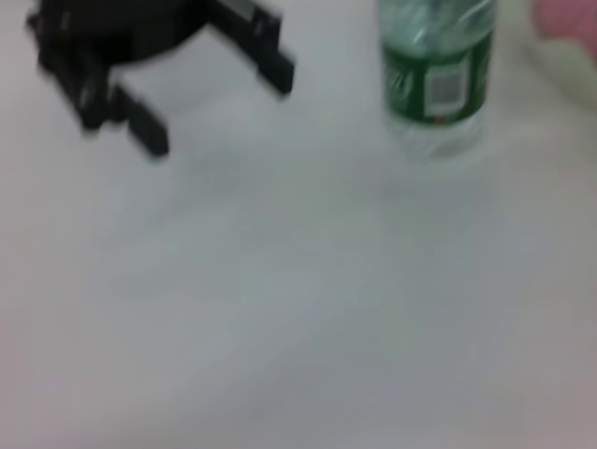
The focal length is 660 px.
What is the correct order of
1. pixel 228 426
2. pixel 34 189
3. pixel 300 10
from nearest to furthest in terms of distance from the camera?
1. pixel 228 426
2. pixel 34 189
3. pixel 300 10

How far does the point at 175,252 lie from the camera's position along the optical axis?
382 millimetres

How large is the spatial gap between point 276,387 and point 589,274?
0.169m

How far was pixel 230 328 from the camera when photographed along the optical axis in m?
0.348

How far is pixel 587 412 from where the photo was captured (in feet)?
0.971

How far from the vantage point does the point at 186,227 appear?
39.1 cm

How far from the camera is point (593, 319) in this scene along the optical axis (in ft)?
1.053

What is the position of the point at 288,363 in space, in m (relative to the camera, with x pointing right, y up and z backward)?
(-0.005, -0.070, -0.332)

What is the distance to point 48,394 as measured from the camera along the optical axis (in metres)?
0.342

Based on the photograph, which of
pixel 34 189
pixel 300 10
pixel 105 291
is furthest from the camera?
pixel 300 10

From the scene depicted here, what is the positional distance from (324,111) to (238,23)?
10.8cm

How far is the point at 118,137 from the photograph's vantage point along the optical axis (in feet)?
1.456

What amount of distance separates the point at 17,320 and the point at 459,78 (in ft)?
0.896

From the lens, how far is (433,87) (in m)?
0.345

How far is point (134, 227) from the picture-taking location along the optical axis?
0.397m

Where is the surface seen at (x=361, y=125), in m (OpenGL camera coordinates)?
(0.041, 0.063, -0.418)

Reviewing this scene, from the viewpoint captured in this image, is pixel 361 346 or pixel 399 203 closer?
pixel 361 346

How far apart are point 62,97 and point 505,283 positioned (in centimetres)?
32.8

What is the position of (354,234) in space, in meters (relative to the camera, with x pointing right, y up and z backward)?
(0.032, -0.006, -0.371)

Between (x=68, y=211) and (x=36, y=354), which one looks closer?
(x=36, y=354)

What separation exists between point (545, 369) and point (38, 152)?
0.340 metres

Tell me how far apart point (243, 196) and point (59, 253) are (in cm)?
11.3

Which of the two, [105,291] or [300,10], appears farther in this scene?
[300,10]
